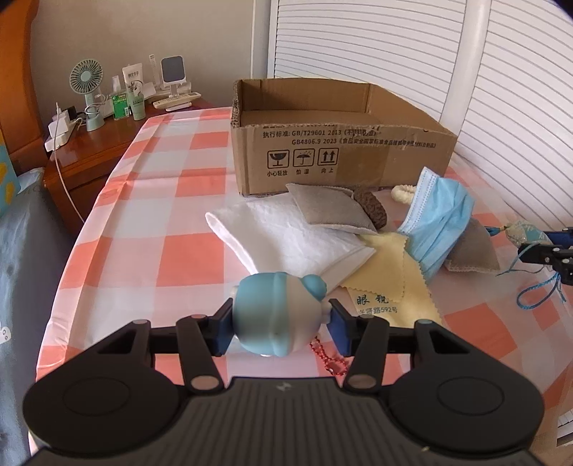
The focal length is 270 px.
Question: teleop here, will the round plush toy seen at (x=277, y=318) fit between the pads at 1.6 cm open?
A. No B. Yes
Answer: A.

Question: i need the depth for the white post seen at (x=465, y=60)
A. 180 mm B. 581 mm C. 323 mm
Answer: C.

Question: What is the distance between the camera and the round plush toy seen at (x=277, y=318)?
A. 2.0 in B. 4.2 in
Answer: B.

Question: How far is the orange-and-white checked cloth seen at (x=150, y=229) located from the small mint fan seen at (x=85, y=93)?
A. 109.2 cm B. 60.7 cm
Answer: B.

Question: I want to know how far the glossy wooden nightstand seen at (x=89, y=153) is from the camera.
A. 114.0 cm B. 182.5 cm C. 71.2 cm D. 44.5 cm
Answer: D.

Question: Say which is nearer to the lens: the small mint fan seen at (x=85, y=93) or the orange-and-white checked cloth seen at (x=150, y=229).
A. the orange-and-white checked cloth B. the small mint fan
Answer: A.

